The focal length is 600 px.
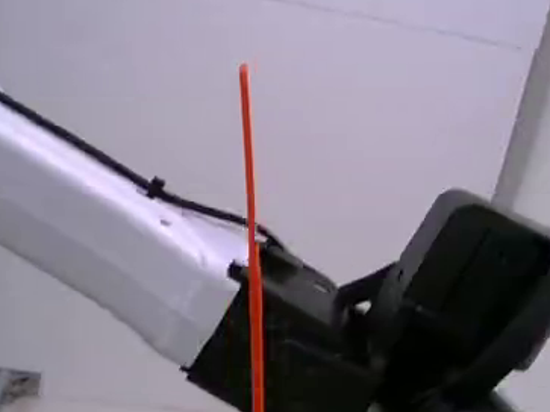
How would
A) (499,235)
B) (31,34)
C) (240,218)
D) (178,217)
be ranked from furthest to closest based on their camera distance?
(31,34)
(240,218)
(178,217)
(499,235)

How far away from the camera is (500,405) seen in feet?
0.799

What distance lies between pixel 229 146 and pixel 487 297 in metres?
0.579

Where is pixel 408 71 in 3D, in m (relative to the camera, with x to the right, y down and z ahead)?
(0.177, -0.177, 0.810)

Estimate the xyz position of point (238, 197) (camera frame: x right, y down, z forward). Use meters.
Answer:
(-0.050, -0.010, 0.816)

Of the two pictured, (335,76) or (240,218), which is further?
(335,76)

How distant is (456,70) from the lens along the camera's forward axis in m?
0.819

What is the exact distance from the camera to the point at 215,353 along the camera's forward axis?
0.255 meters

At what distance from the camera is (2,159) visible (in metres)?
0.252

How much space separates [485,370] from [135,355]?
27.04 inches

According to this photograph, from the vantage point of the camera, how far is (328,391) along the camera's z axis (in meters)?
0.249

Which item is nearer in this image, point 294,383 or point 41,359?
point 294,383

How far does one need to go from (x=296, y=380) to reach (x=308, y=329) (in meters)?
0.023

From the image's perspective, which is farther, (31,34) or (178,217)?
(31,34)

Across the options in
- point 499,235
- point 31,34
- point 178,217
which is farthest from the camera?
point 31,34

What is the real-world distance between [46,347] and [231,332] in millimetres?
674

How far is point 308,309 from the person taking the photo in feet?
0.836

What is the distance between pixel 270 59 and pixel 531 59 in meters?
0.357

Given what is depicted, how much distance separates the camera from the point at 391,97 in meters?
0.815

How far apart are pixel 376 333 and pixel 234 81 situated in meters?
0.567

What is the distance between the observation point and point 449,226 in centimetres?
24.8

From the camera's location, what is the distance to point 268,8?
767mm

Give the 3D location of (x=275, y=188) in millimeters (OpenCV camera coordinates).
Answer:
(0, -23, 820)
